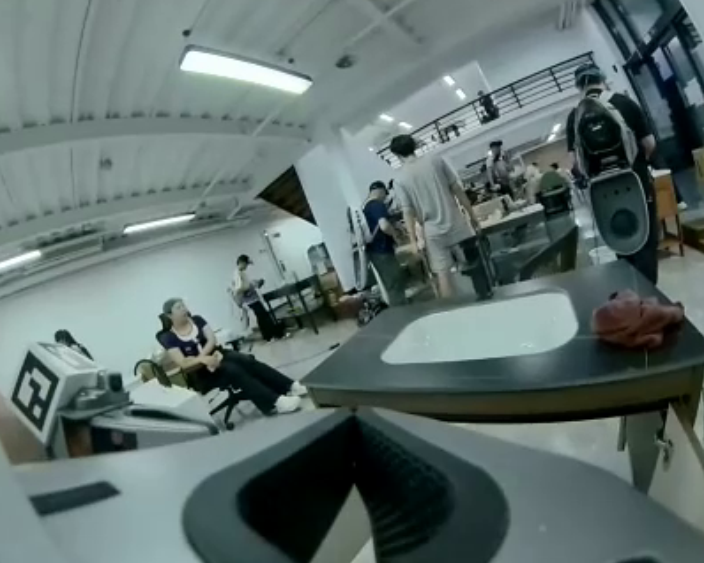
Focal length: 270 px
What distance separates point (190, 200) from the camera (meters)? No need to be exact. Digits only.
3.79

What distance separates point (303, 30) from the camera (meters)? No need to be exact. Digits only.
1.77

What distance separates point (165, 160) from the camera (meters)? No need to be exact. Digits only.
2.78

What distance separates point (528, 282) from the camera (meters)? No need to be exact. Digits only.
0.71

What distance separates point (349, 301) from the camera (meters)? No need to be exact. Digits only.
4.13

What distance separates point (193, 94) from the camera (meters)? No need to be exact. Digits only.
2.03

